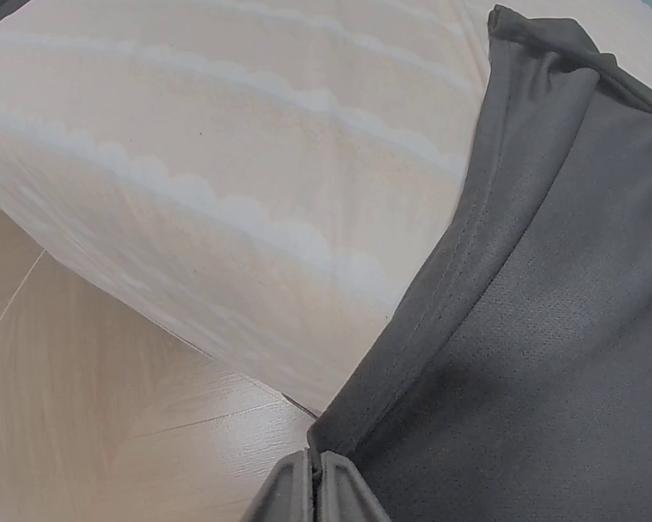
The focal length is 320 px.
Operator: Compare the depth of the spot at pixel (133,422) and the spot at pixel (408,189). Which is farther?
Robot: spot at pixel (133,422)
Operator: which is deeper the spot at pixel (450,333) or the spot at pixel (389,74)
Robot: spot at pixel (389,74)
Operator: From this vantage point, how far off is the spot at pixel (455,71), in centimetres? Number only.
Robot: 19.0
Operator: Who is nearer to the camera, the spot at pixel (207,434) or the spot at pixel (165,170)?
Robot: spot at pixel (165,170)
Operator: Between the spot at pixel (455,71) and the spot at pixel (389,74), what's the distance, in centimetres? Number only.
Robot: 4.9
Operator: Length of the straight line joining the spot at pixel (450,333) and the spot at pixel (133,422), in centimetres? Number only.
Robot: 54.4
